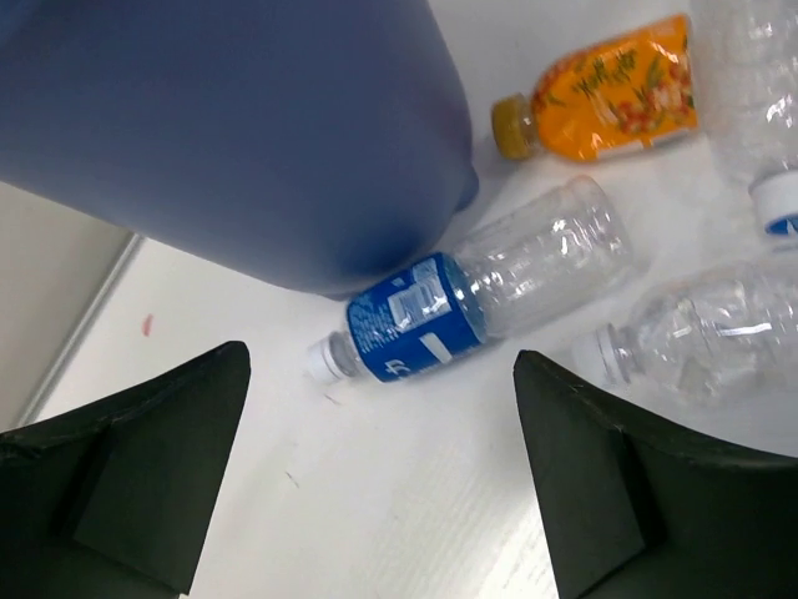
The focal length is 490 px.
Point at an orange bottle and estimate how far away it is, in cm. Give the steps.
Pixel: (616, 96)
Edges: (581, 51), (618, 152)
Span in the image = √((618 − 581)² + (152 − 51)²) = 108 px
Real span ≈ 6.2 cm
Depth = focal length × real span / span in the image = 490 × 6.2 / 108 = 28.1 cm
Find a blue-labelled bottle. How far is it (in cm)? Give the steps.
Pixel: (539, 262)
Edges: (318, 380), (619, 219)
Span in the image = √((619 − 318)² + (380 − 219)²) = 341 px
Real span ≈ 22.2 cm
Depth = focal length × real span / span in the image = 490 × 22.2 / 341 = 31.9 cm
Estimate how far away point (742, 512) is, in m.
0.05
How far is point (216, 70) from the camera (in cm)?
16.5
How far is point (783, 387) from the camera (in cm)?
24.0
